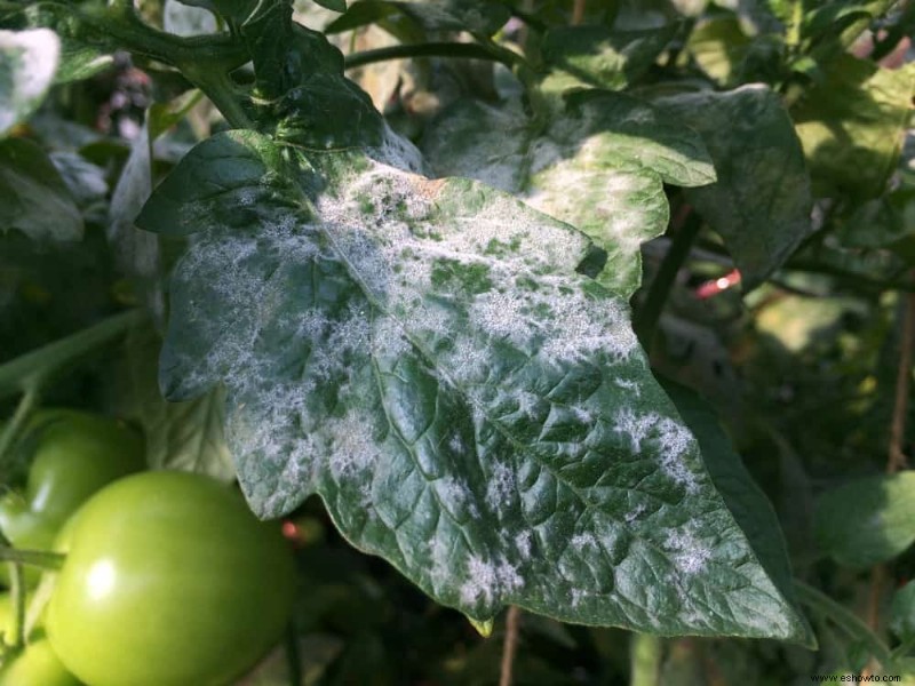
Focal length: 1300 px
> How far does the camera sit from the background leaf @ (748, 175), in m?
0.251 meters
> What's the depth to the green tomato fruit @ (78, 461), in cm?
28.6 centimeters
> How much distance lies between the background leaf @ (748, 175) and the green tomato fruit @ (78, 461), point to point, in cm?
15.5 centimeters
